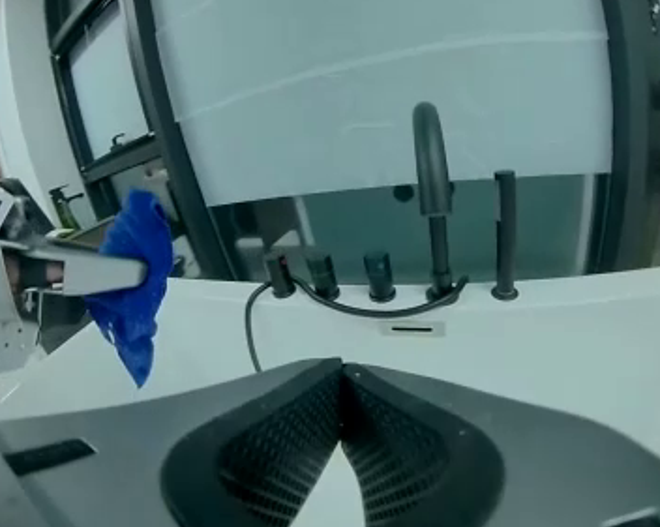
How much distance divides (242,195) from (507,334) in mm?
996

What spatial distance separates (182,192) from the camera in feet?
3.592

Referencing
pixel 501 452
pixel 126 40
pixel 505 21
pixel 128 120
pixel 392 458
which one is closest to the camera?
pixel 501 452

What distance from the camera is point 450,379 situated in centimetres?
44.5

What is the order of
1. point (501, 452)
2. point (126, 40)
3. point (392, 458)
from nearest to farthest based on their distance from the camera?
point (501, 452) < point (392, 458) < point (126, 40)

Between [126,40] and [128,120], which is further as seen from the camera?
[128,120]

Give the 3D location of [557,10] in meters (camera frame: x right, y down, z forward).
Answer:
(0.581, -0.635, 0.416)

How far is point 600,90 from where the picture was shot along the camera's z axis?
18.74 inches

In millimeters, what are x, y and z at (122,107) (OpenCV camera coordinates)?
(-998, -695, 1062)

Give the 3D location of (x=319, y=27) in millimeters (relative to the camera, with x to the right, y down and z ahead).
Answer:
(-43, -686, 662)

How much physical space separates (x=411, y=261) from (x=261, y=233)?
0.620 metres

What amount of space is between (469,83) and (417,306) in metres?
0.628

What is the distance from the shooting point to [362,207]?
929 millimetres

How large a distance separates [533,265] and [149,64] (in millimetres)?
1644

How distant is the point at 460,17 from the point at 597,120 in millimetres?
478

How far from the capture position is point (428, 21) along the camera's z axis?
56.1cm

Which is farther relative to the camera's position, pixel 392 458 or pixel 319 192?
pixel 319 192

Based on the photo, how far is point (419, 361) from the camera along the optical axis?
45.7 cm

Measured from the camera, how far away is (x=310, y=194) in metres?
0.964

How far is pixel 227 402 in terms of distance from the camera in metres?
0.078

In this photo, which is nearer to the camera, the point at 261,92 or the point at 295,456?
the point at 295,456

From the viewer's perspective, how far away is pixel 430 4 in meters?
0.534

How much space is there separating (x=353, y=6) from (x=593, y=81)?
70.5 centimetres
